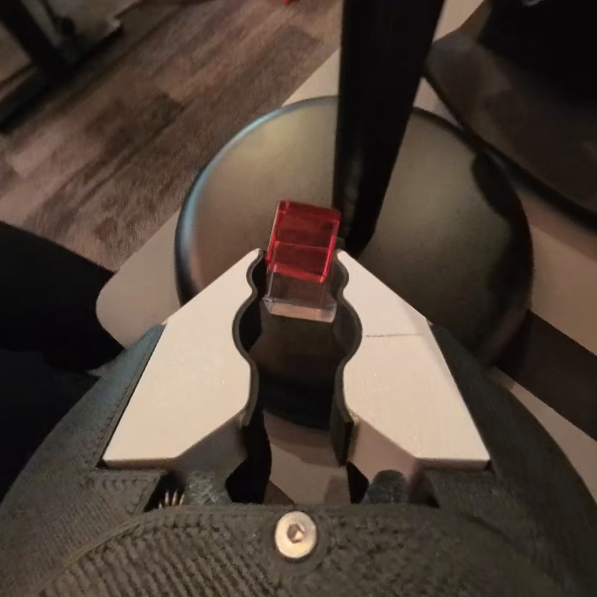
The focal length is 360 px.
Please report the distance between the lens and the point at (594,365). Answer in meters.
0.235
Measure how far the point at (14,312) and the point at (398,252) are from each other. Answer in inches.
12.5
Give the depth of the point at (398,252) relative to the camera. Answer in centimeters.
22.5
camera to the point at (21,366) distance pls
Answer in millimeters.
253
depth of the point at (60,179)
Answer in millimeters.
1096
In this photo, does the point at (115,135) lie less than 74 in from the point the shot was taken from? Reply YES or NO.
YES
